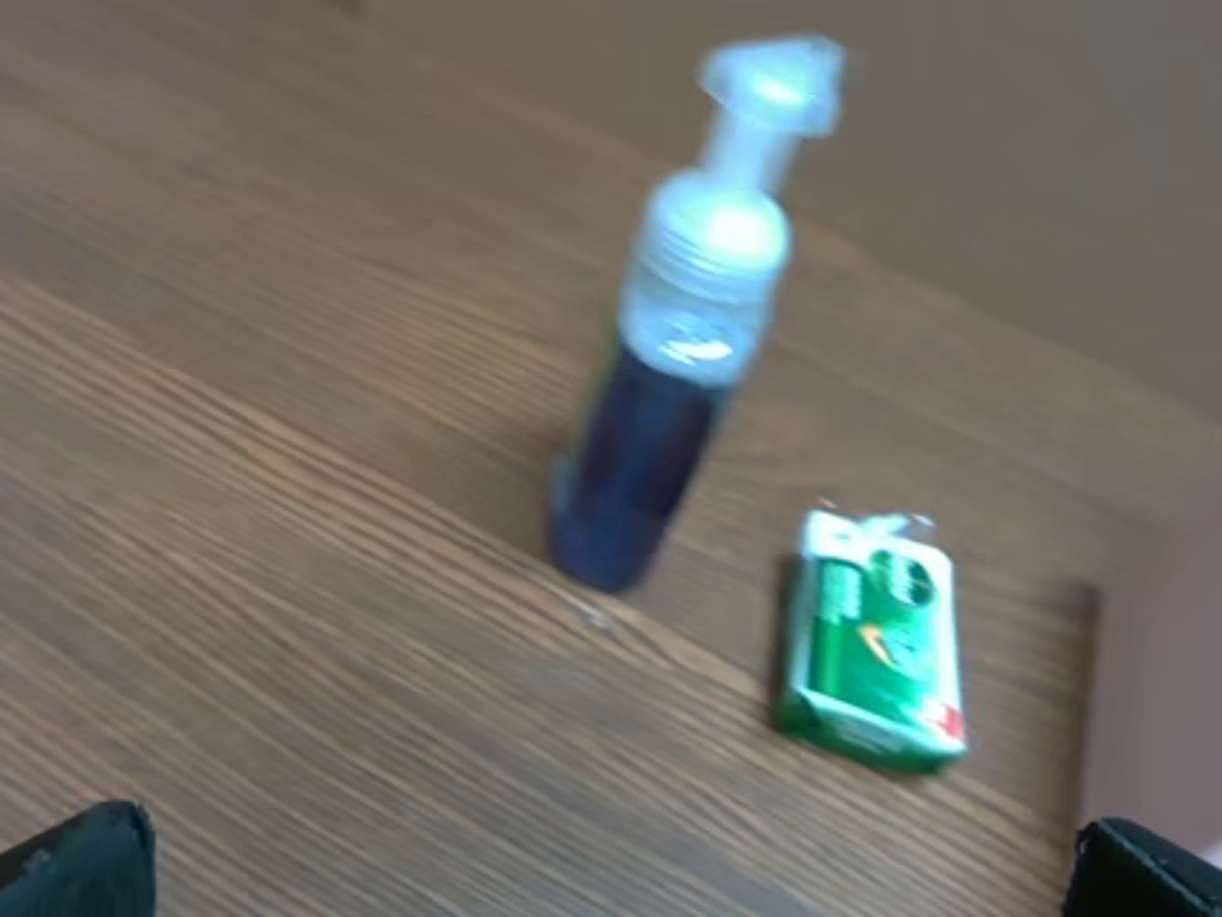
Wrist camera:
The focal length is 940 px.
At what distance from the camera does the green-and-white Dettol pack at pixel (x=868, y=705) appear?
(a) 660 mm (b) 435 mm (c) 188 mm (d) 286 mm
d
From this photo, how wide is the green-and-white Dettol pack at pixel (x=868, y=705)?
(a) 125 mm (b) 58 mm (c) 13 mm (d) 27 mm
b
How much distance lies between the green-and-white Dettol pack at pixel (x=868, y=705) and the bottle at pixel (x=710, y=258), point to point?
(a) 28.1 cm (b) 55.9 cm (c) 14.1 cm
c
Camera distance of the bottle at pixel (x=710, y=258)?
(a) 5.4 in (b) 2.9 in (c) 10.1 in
c
